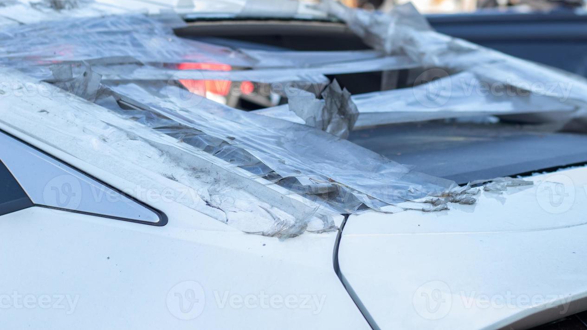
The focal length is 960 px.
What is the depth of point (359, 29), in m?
2.248
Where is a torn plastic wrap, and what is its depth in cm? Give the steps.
Pixel: (294, 149)
Opposite edges: (108, 87), (455, 187)
Apparent size = √((455 − 108)² + (187 − 87)²) = 361 px
Physical size ≈ 63.1 cm
Depth = focal length × physical size / apparent size = 960 × 63.1 / 361 = 167.8 cm
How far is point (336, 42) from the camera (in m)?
2.295
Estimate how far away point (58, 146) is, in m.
1.542
